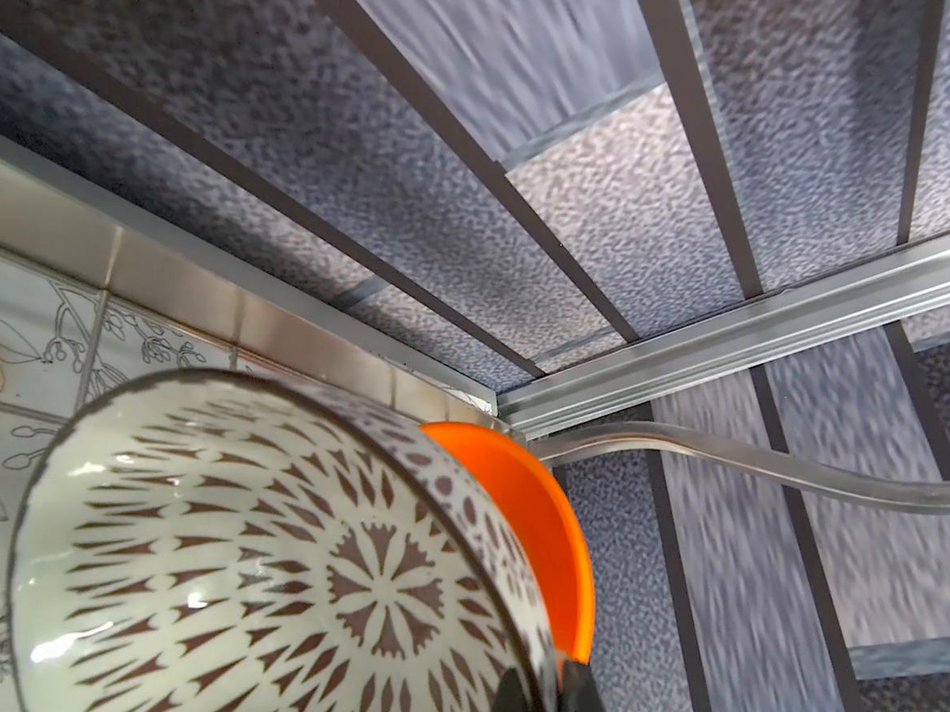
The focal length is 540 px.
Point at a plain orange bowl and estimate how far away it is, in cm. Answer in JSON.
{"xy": [519, 481], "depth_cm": 17.8}
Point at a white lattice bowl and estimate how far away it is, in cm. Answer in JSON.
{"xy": [234, 687], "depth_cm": 12.7}
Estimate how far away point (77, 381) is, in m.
0.18
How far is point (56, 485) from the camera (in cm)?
10.9
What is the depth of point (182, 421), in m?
0.11
